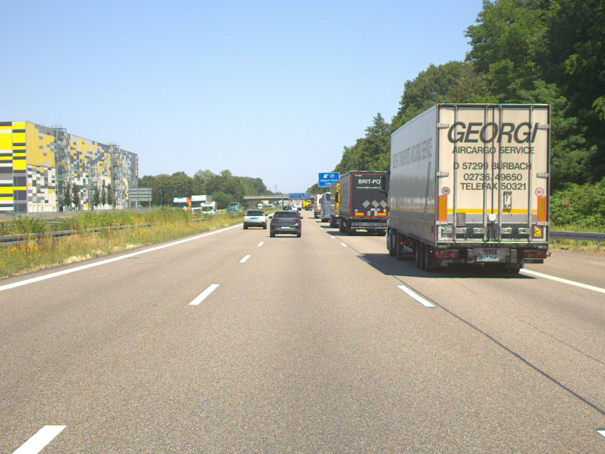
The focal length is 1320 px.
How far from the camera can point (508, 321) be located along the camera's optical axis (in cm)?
1812

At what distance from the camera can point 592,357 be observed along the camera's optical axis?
13700 mm

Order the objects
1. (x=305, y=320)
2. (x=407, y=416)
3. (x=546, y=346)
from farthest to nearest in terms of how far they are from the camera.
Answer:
(x=305, y=320), (x=546, y=346), (x=407, y=416)

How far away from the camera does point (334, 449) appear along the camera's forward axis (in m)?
8.24

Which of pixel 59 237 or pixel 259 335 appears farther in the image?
pixel 59 237

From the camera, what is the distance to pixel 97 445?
839cm

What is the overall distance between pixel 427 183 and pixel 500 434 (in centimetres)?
2597

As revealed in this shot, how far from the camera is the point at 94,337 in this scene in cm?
1514

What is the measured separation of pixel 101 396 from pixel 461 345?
5.37 metres

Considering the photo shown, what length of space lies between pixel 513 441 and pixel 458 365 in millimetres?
4080

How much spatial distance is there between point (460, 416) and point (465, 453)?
1430 mm

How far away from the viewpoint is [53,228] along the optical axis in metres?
41.8

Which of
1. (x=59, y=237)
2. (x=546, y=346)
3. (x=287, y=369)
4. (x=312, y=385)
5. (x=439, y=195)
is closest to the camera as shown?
(x=312, y=385)

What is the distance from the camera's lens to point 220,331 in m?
16.3

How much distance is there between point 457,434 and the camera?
888 cm

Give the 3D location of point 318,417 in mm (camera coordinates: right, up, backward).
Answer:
(117, -1369, -9554)

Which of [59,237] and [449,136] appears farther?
[59,237]

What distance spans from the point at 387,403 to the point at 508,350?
427 centimetres

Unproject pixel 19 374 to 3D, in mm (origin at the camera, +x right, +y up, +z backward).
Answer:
(-2528, -1313, -11800)

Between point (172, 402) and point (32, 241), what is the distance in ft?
96.3

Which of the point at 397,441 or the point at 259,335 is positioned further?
the point at 259,335

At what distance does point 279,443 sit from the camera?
8484 millimetres

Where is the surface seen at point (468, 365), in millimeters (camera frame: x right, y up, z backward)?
(1606, -1332, -12739)
